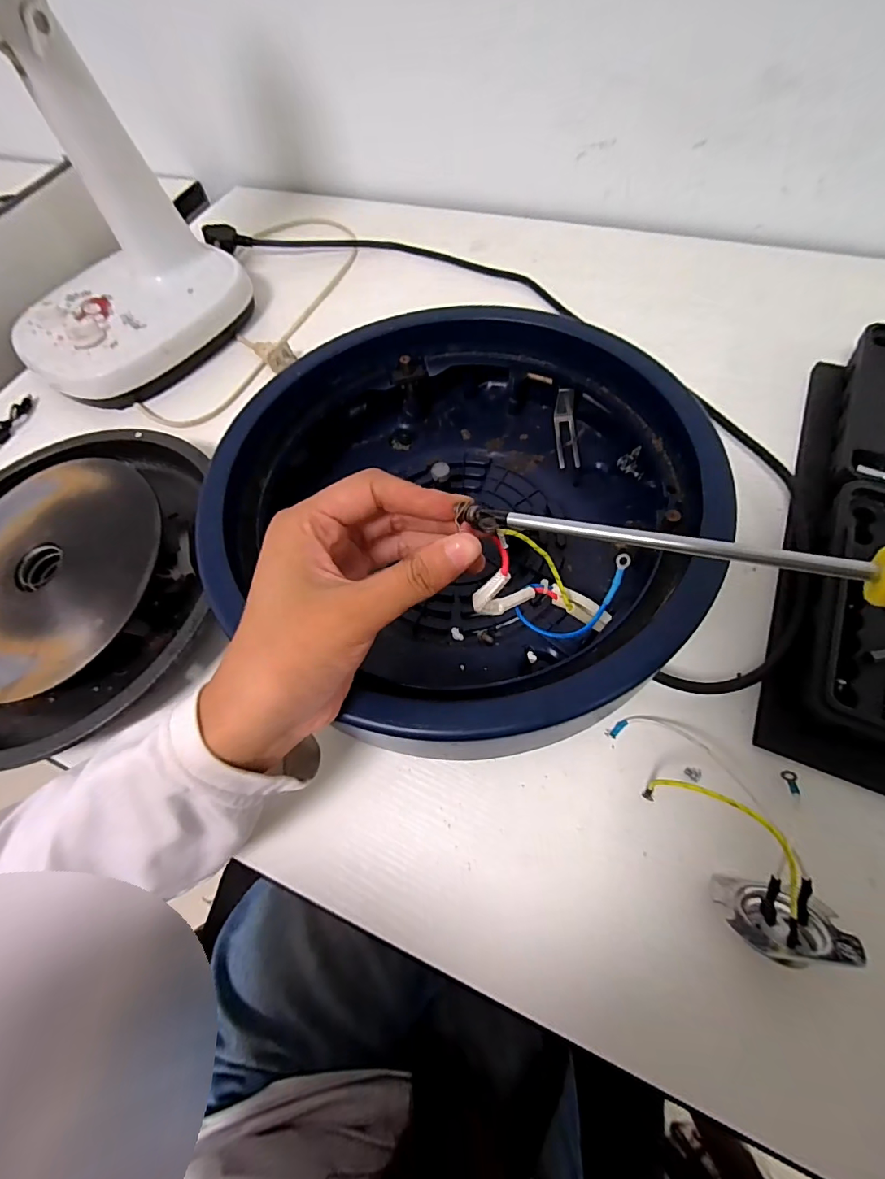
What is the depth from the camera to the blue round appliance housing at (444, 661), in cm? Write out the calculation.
Opposite edges: (194, 533), (736, 533)
Real size parallel to the image plane: about 35.5 cm
Apparent size = 736 - 194 = 542 px
Focal length: about 460 px
Distance = focal length * real size / apparent size = 460 * 35.5 / 542 = 30.1 cm
